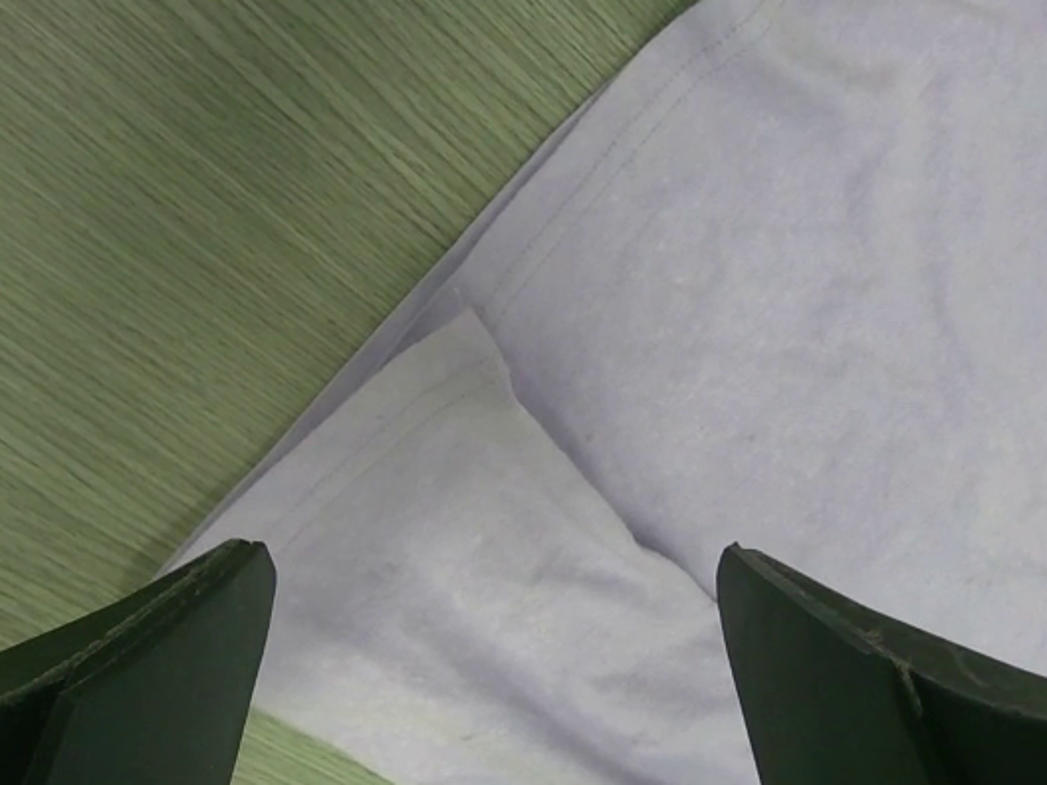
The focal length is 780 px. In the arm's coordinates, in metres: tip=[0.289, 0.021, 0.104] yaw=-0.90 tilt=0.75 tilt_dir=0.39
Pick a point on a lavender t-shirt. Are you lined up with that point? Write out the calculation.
Lavender t-shirt: pixel (827, 324)
Going straight down, the gripper lands at: (425, 485)
Error right in the picture ≈ 0.137 m
Error up in the picture ≈ 0.047 m
Picture right, in the arm's axes = (cos(yaw), sin(yaw)) = (cos(-0.90), sin(-0.90)) = (0.622, -0.783)
Picture up, in the arm's axes = (-sin(yaw), cos(yaw)) = (0.783, 0.622)
Move = error right * picture right + error up * picture up = 0.137 * (0.622, -0.783) + 0.047 * (0.783, 0.622) = (0.122, -0.078) m
Goal = tip + move = (0.289, 0.021) + (0.122, -0.078) = (0.411, -0.057) m
Distance to move = sqrt(0.122^2 + (-0.078)^2) = 0.145 m
Lined up (within 0.02 m)? 0.145 >= 0.02, so no
